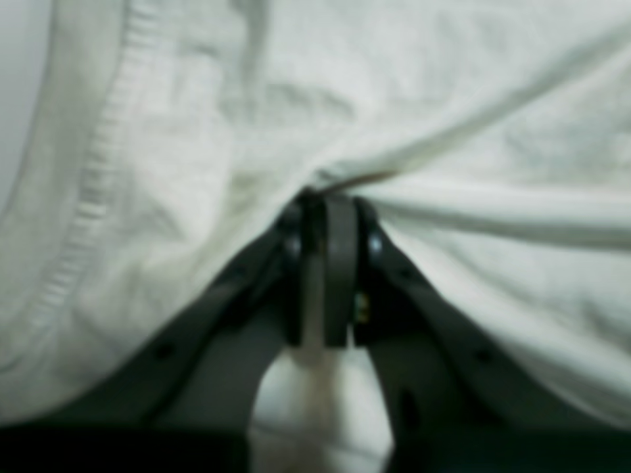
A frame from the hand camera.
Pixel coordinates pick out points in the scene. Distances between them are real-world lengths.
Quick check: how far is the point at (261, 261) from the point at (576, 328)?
12.5 centimetres
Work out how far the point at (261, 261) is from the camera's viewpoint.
9.1 centimetres
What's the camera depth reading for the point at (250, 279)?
8.4 centimetres
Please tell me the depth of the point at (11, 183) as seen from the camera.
11.7 centimetres
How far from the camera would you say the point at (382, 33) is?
12.6 centimetres
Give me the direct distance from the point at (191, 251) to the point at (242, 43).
7.3 centimetres
